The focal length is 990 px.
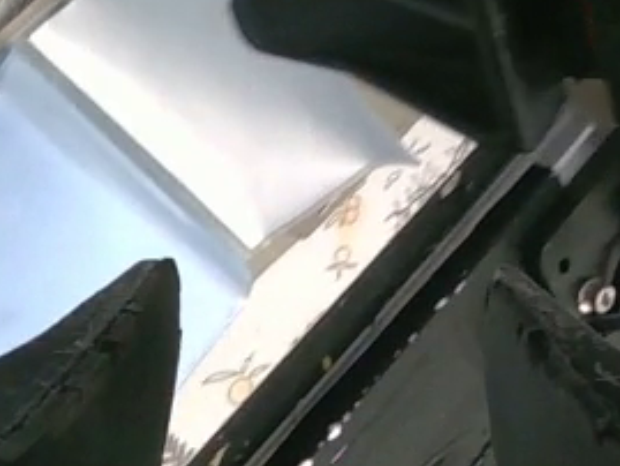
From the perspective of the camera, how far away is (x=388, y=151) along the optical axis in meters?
0.31

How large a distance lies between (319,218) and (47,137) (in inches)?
3.73

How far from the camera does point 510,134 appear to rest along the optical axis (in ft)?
0.50

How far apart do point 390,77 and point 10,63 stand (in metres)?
0.10

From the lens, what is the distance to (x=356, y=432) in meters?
0.33

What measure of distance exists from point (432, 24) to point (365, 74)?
0.076 feet

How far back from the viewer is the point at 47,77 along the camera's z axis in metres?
0.24

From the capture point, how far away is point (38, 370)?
0.10 m

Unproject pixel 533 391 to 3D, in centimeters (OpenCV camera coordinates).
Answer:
(2.4, 1.6, 10.5)

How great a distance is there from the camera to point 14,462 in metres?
0.08

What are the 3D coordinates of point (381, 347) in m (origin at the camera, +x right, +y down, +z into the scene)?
(0.024, 0.038, 0.339)

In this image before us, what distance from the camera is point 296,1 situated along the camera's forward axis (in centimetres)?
18.2

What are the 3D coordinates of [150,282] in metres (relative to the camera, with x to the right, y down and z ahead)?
(-0.021, 0.006, 0.134)

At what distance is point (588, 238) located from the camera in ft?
1.20

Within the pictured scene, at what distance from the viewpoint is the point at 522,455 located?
112mm

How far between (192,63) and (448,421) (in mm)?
164
